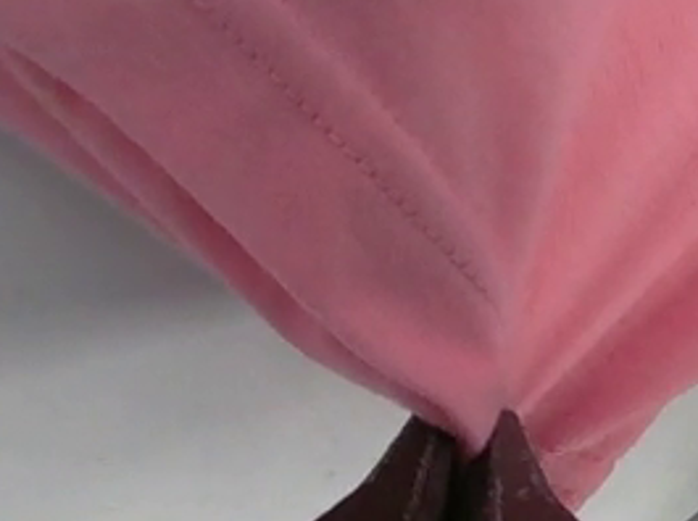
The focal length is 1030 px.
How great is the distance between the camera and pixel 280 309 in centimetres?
14.7

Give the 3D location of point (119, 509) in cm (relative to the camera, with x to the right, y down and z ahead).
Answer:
(-3.8, 4.2, 17.8)

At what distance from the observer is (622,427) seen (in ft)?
0.592

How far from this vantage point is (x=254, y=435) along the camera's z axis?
7.03 inches

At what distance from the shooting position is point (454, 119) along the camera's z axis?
0.137 m

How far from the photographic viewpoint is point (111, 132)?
0.420 ft

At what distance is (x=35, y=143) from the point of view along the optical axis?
12.9cm

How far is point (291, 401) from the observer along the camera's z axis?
0.577 feet

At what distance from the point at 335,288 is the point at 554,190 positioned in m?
0.038

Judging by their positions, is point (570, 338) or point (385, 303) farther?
point (570, 338)

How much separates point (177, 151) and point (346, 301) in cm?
2.9

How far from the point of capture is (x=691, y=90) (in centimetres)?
15.3

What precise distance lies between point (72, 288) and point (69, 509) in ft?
0.151

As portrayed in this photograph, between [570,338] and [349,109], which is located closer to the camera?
[349,109]

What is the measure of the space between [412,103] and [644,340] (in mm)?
66

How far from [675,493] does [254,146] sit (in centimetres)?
16.4

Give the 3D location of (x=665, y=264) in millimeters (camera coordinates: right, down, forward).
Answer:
(53, 1, 168)

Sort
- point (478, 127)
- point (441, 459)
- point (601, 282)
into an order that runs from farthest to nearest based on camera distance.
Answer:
point (601, 282), point (478, 127), point (441, 459)

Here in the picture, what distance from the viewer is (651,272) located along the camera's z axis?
0.167 metres

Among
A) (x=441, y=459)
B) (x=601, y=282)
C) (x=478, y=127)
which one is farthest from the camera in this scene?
(x=601, y=282)

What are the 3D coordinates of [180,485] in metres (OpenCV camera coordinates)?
(-0.028, 0.038, 0.180)

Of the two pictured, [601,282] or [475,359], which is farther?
[601,282]

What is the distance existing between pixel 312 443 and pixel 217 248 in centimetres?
5.7
